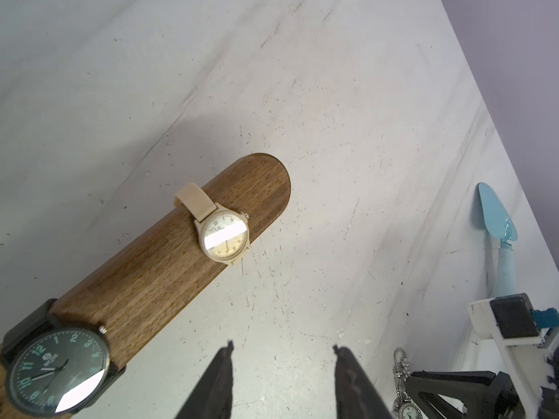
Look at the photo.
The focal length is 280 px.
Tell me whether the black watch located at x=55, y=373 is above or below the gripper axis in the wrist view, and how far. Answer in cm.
Down by 4.1cm
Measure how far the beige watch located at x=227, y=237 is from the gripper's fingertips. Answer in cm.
9.8cm
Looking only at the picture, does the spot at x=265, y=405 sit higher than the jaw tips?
No
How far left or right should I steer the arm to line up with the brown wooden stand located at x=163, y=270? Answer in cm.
Left by 7.5cm
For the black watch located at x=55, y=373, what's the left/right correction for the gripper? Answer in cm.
Left by 11.3cm
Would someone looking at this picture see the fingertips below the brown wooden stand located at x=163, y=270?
Yes
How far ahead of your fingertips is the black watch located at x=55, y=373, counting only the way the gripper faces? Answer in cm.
2.4cm
